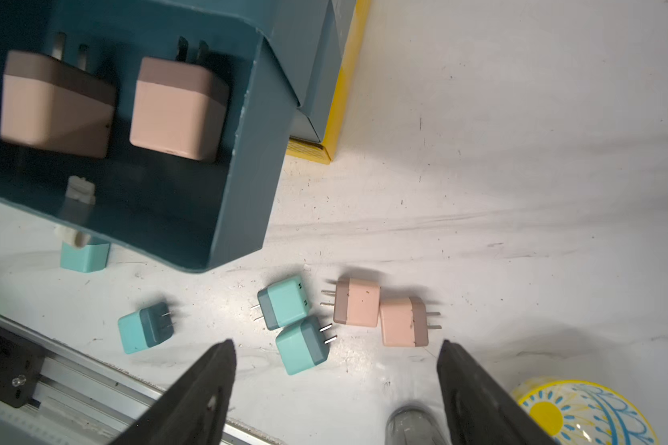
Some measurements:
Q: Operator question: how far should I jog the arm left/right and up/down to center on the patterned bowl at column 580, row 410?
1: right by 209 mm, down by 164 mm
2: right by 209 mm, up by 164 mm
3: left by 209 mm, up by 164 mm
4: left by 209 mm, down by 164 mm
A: 1
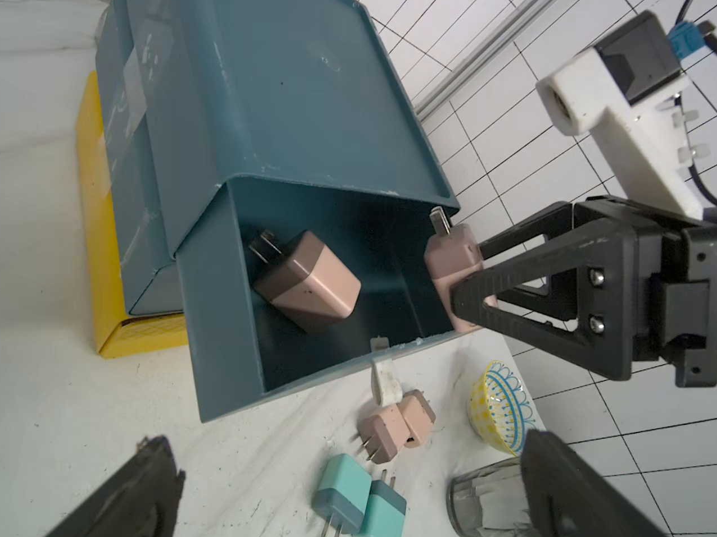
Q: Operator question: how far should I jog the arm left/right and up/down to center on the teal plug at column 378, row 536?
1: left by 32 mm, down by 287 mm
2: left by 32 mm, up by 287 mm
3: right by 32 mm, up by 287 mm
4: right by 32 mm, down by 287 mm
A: 4
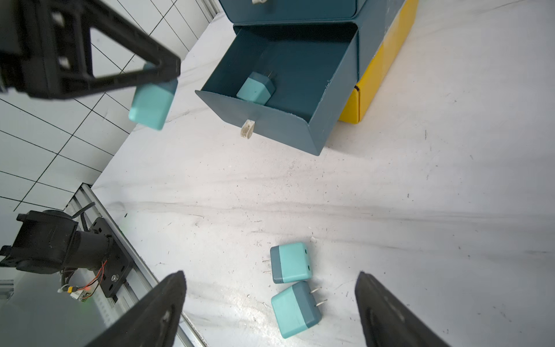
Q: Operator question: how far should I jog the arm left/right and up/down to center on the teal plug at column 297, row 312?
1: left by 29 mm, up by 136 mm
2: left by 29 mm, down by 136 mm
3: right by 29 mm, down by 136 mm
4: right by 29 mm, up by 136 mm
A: 3
